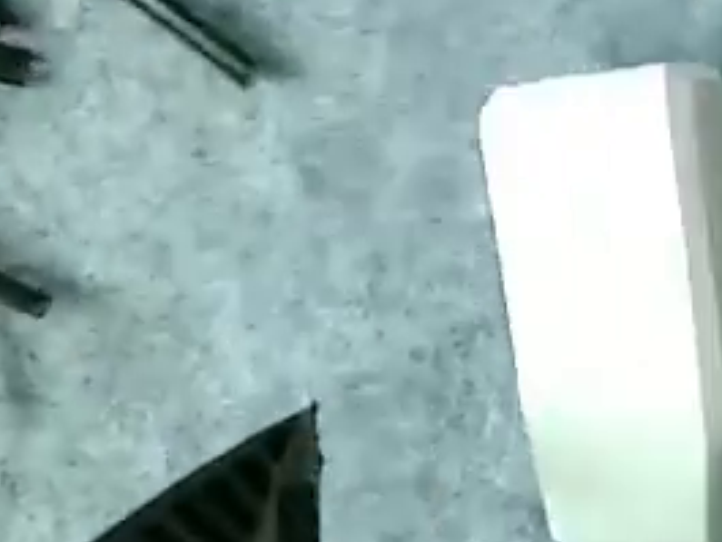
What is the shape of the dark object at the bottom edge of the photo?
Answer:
The visible part of it is roughly triangular, with a pointed tip.
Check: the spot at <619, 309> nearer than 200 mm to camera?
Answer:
yes
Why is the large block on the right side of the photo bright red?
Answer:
The large block on the right is not red; it is mostly white.
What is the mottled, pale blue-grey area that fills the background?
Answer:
A flat, speckled surface
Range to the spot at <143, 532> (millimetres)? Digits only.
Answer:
108
